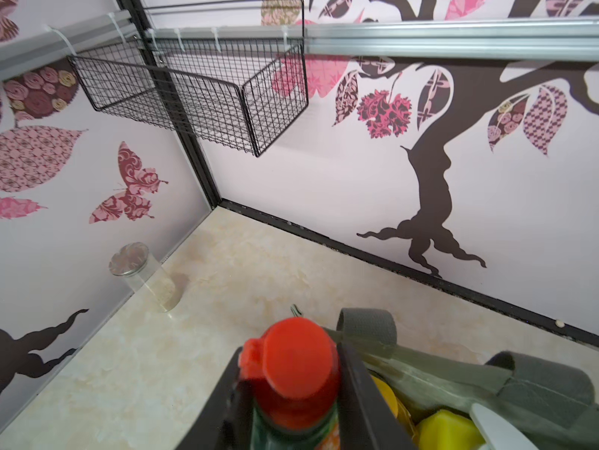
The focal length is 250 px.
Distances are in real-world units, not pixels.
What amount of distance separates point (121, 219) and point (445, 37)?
673 mm

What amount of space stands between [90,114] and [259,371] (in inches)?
23.42

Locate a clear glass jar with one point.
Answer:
(143, 276)

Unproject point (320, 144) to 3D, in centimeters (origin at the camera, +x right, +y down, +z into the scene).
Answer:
(4.1, -14.9, 49.4)

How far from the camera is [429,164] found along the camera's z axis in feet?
1.385

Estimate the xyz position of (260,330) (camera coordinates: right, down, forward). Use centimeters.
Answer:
(-7.9, 19.5, 50.9)

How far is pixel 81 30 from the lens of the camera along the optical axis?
1.304ft

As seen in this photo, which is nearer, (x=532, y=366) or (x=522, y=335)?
(x=532, y=366)

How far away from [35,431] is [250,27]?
727 mm

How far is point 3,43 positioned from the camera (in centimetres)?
34.9

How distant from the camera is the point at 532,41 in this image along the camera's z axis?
0.253m

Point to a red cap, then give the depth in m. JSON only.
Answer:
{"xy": [292, 363], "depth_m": 0.074}

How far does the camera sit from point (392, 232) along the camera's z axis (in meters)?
0.552

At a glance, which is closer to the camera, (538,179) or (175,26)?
(538,179)

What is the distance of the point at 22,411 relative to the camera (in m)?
0.460

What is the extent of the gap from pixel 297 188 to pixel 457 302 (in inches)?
15.79

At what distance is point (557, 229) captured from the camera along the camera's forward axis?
1.297 feet

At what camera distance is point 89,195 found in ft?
1.652
